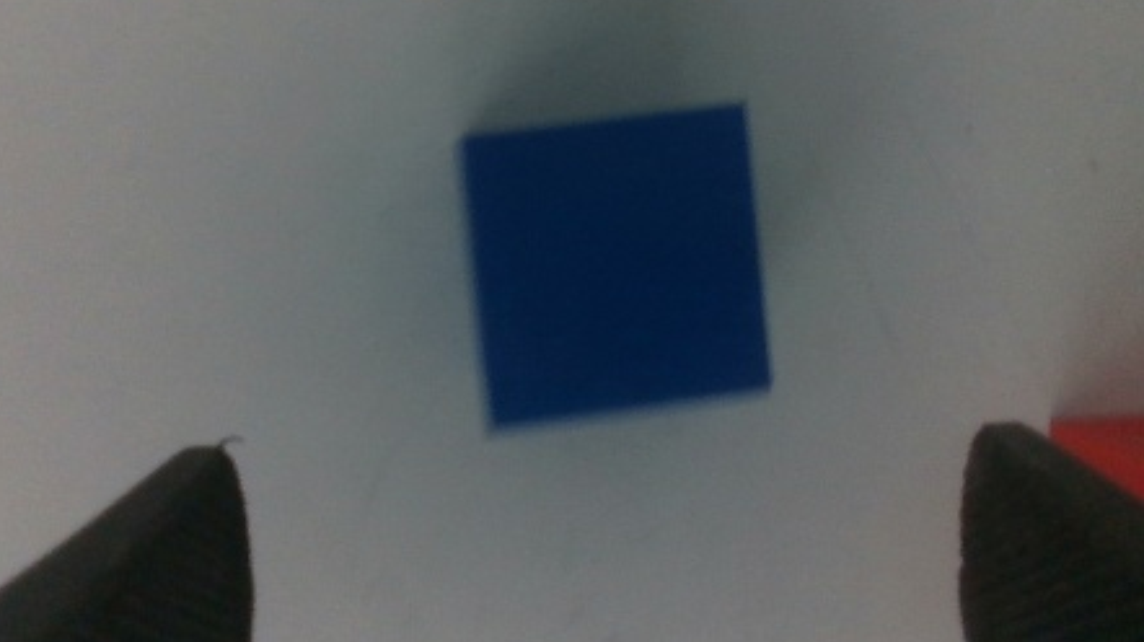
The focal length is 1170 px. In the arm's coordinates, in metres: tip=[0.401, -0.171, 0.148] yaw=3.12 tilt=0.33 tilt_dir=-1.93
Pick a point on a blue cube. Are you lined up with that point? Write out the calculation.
Blue cube: at (612, 262)
Spot straight below the gripper: (545, 362)
Error right in the image ≈ 0.013 m
Error up in the image ≈ 0.016 m
Image right, in the arm's axes = (cos(yaw), sin(yaw)) = (cos(3.12), sin(3.12)) = (-1.000, 0.022)
Image up, in the arm's axes = (-sin(yaw), cos(yaw)) = (-0.022, -1.000)
Move = error right × image right + error up × image up = 0.013 × (-1.000, 0.022) + 0.016 × (-0.022, -1.000) = (-0.013, -0.016) m
Goal = tip + move = (0.401, -0.171) + (-0.013, -0.016) = (0.388, -0.187) m
Distance to move = √((-0.013)² + (-0.016)²) = 0.021 m
Lined up (within 0.02 m)? 0.021 ≥ 0.02, so no
